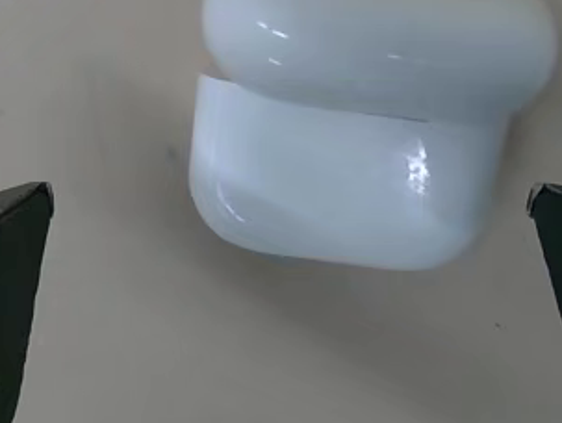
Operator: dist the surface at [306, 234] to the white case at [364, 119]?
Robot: 2.0 cm
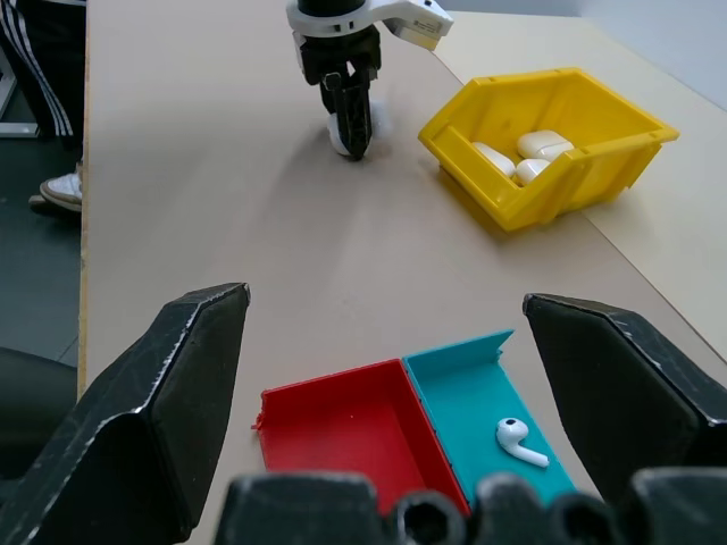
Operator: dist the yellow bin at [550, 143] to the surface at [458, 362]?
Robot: 26.6 cm
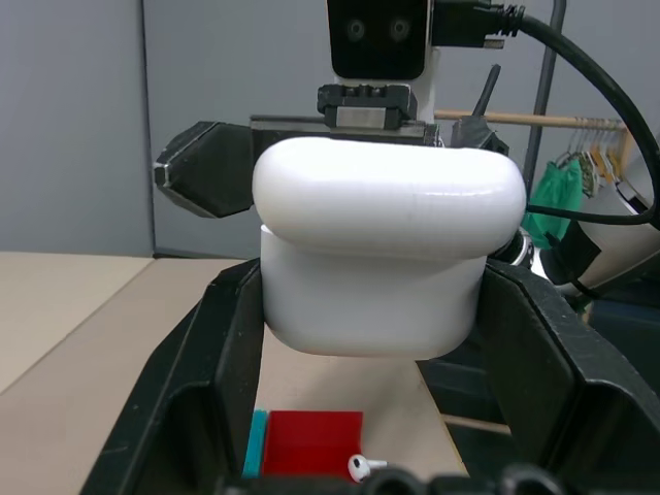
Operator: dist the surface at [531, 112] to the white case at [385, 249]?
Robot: 132.5 cm
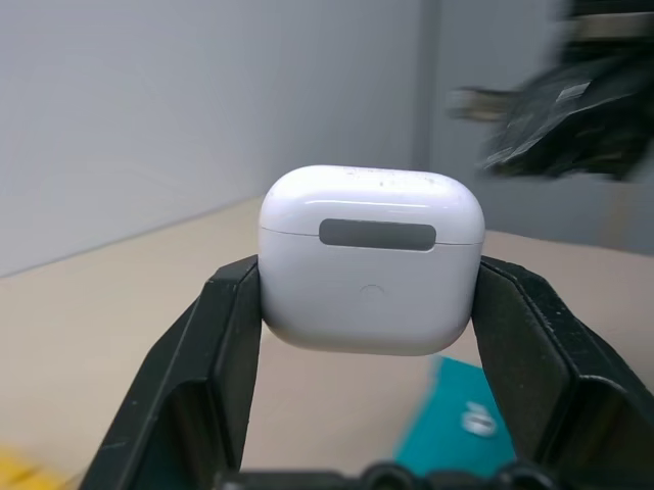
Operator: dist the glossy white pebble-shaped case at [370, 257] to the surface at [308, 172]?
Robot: 2.3 cm
